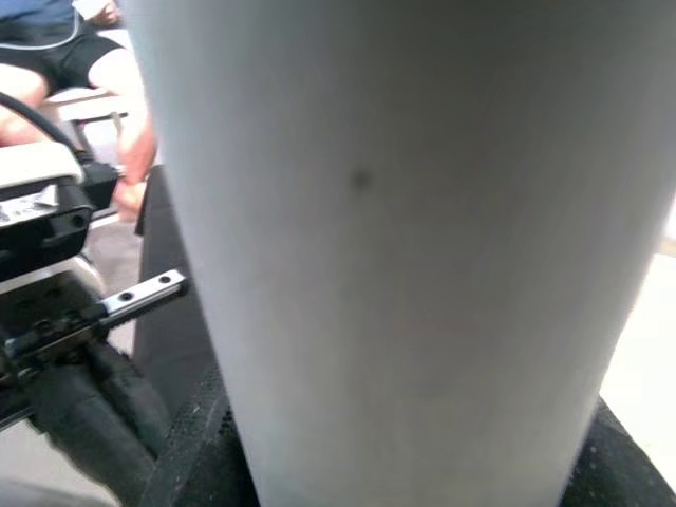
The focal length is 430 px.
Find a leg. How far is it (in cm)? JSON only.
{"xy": [401, 242], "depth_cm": 4.4}
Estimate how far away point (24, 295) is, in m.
0.17
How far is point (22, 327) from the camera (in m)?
0.16
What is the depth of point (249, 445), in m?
0.07
